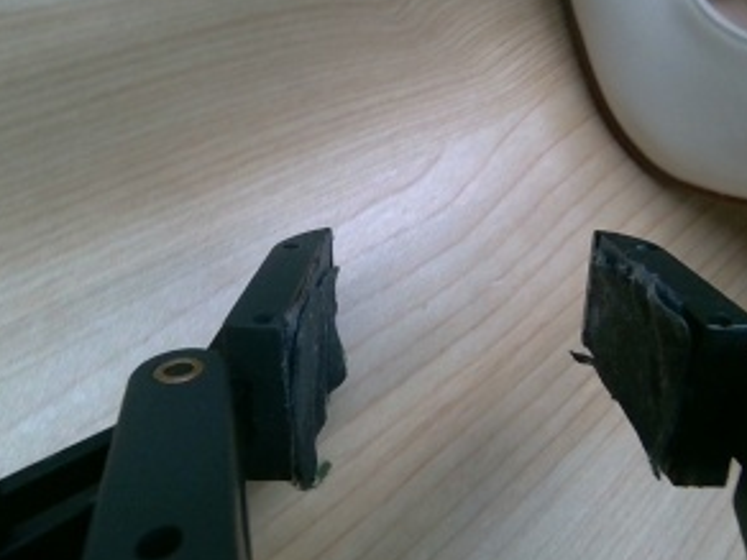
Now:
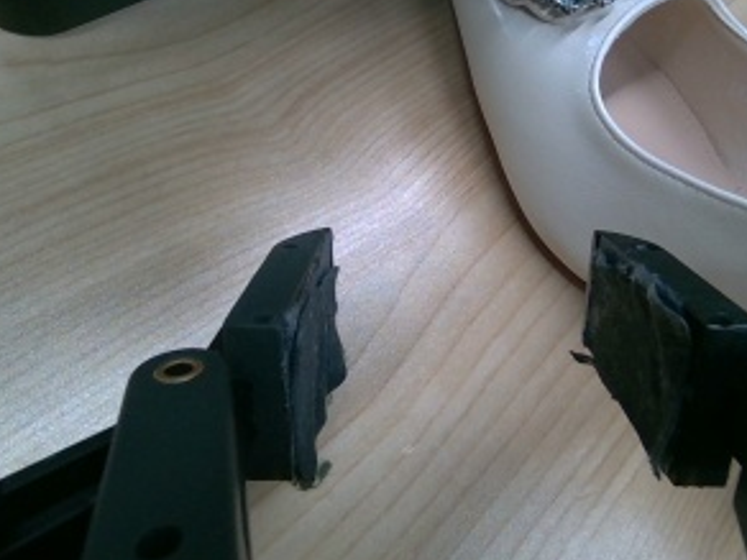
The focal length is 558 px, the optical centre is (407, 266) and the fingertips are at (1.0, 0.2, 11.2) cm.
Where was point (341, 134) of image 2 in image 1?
[443, 18]
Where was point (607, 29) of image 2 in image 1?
out of view
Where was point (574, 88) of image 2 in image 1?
out of view
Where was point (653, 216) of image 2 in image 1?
[736, 88]
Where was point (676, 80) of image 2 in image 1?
out of view
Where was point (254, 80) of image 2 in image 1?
out of view
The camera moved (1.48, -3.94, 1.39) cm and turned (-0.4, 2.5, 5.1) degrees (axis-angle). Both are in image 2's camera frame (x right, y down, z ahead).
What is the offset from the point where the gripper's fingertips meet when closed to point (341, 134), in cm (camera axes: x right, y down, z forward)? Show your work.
Match in image 1: (443, 18)
Lens distortion: small
With the camera's turn undone = (443, 18) rotated by (0.4, -2.5, -5.1) degrees = (396, 12)
Shift in y = 12 − 134 = -122 px
Pixels from centre = 12 − 266 = -254 px
Depth = (focal length × move down − pixels from centre × move ahead) / shift = (558 × (-3.94) − (-254) × 1.39) / (-122) = (-2198.52 − (-353.06)) / (-122) = -1845.46 / (-122) = 15.1 cm
Right of the camera = (x − centre x) × depth / focal length = (341 − 407) × 15.1 / 558 = -1.8 cm
Down from the camera = (y − centre y) × depth / focal length = (134 − 266) × 15.1 / 558 = -3.6 cm
Offset = (right, down, depth) − fingertips = (-1.8, -3.6, 15.1) − (1.0, 0.2, 11.2) = (-2.8, -3.8, 3.9) cm
Would the fingertips close on that exact spot? no
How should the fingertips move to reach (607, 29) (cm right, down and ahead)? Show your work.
Match in image 1: out of view, so can't triangulate
Estimated depth ≈ 13.1 cm
Right of the camera = (x − centre x) × depth / focal length = (607 − 407) × 13.1 / 558 = 4.7 cm
Down from the camera = (y − centre y) × depth / focal length = (29 − 266) × 13.1 / 558 = -5.6 cm
Offset = (right, down, depth) − fingertips = (4.7, -5.6, 13.1) − (1.0, 0.2, 11.2) = (3.7, -5.8, 1.9) cm
Would the fingertips close on that exact spot? no
